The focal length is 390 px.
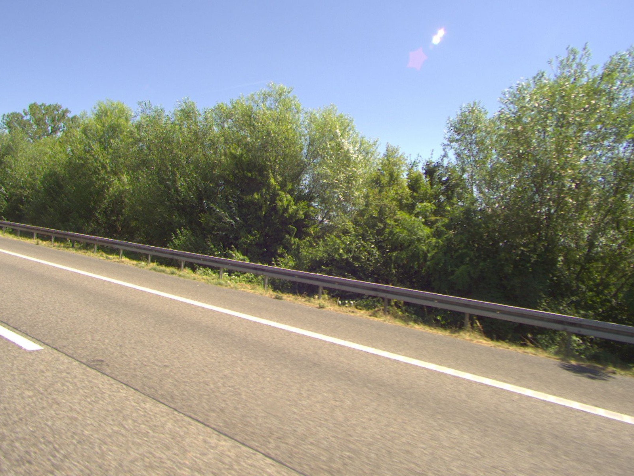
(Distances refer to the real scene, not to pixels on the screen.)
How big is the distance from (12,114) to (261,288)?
90281mm

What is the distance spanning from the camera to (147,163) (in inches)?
757

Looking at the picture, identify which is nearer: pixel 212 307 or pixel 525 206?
pixel 212 307

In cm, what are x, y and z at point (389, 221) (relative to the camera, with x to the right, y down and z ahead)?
(233, -52, 1264)

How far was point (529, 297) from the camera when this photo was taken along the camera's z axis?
11.4 m

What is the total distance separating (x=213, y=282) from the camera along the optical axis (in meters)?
12.2

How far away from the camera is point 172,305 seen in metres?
7.71

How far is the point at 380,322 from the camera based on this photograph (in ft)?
29.8

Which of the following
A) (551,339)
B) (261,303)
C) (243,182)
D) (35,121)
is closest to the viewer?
(261,303)

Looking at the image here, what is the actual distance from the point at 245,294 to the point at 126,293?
324 cm

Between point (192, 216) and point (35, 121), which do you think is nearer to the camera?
point (192, 216)

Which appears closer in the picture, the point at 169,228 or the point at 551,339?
the point at 551,339

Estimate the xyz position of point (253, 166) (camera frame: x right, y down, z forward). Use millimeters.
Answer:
(-3053, -3320, 18781)

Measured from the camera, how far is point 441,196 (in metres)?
14.7

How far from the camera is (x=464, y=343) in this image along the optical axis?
26.0 feet

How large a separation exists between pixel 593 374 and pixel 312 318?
512 centimetres

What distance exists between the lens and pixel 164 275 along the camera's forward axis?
12.9 m

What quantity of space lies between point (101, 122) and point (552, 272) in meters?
24.3

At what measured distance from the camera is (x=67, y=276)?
9903 millimetres

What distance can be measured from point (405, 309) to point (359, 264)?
2.18 m

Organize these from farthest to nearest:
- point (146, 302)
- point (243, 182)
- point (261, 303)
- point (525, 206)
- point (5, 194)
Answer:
point (5, 194), point (243, 182), point (525, 206), point (261, 303), point (146, 302)

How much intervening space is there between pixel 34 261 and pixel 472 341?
42.3 ft

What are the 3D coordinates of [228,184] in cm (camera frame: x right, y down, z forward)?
(-410, -240, 1807)
